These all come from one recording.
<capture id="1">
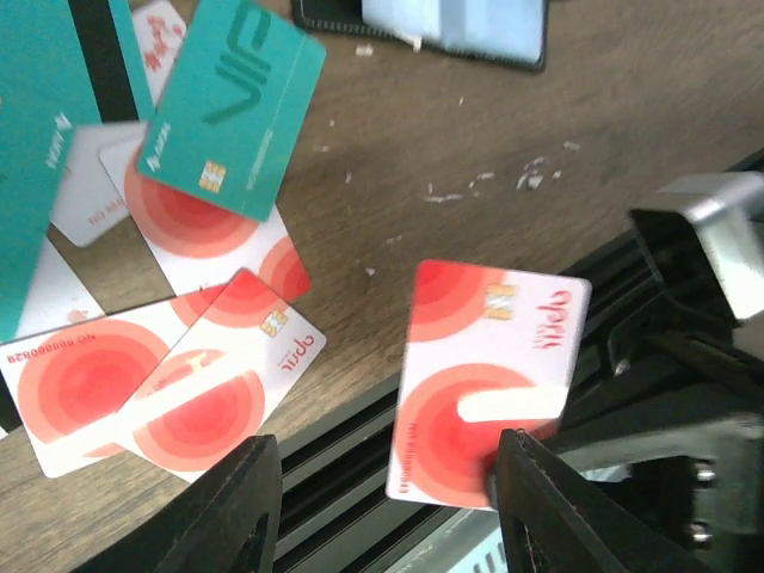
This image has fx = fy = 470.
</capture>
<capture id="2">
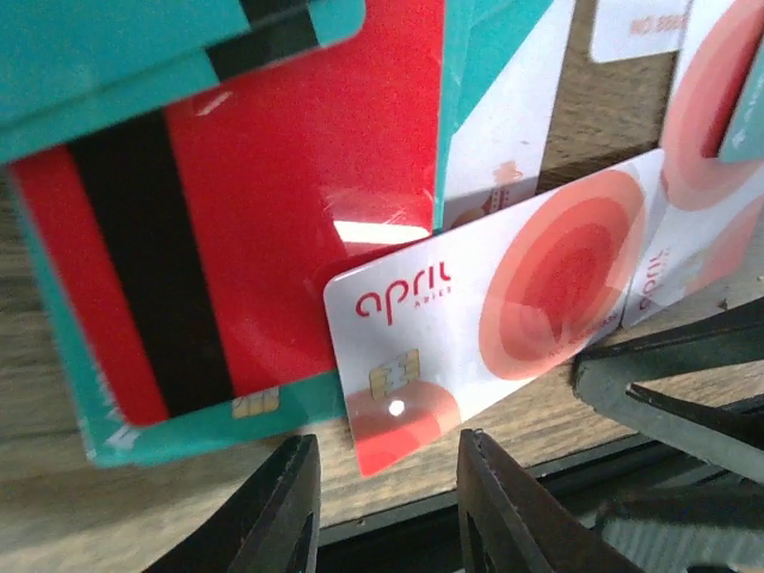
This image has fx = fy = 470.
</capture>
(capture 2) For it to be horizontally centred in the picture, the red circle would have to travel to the left.
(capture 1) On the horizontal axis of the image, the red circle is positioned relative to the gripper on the left.
